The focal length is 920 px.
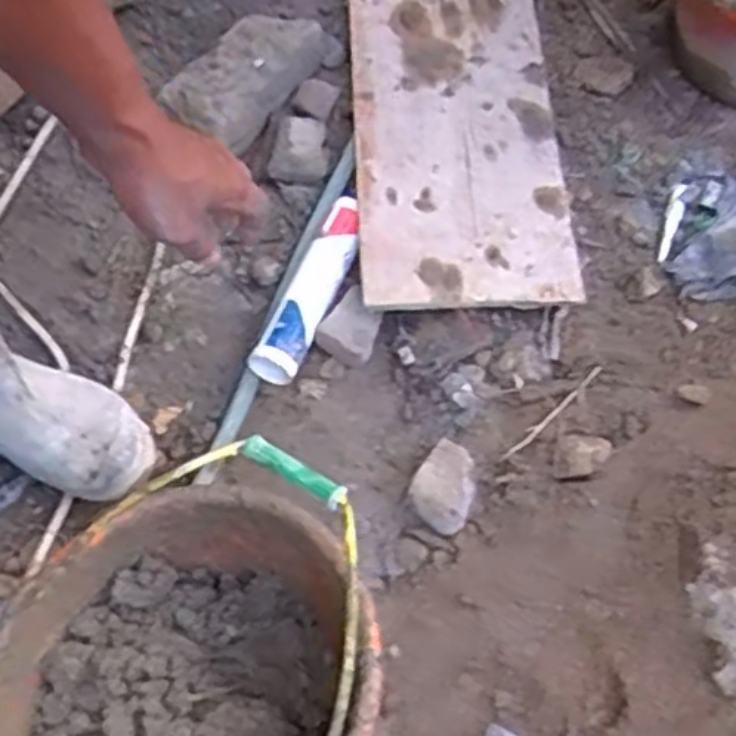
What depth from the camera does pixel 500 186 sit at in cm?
100.4

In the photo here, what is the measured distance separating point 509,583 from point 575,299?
28.9 cm

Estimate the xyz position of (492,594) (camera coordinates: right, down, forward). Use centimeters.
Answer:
(11.5, 20.7, 84.8)

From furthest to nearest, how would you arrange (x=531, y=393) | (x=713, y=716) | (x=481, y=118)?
(x=481, y=118)
(x=531, y=393)
(x=713, y=716)

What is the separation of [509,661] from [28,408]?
49.7 cm

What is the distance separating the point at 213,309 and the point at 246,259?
2.61 inches

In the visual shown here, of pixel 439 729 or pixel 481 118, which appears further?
pixel 481 118

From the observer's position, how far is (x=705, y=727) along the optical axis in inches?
27.94

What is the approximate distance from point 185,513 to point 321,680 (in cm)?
18.8

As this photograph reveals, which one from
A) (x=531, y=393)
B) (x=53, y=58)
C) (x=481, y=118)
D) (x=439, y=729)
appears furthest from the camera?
(x=481, y=118)

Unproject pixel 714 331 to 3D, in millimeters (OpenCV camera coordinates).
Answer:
(359, -38, 938)

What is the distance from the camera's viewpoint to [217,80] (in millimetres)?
1052

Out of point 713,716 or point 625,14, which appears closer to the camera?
point 713,716

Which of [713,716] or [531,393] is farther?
[531,393]

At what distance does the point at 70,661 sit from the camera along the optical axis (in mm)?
700

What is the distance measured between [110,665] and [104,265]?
0.50 metres

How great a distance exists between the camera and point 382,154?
40.38 inches

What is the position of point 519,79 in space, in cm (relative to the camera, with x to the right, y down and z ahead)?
(18.3, -34.7, 108.9)

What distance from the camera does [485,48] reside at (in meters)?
1.09

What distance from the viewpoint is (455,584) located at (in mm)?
859

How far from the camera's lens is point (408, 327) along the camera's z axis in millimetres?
965

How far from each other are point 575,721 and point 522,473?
227 millimetres

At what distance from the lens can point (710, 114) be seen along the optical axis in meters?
1.04
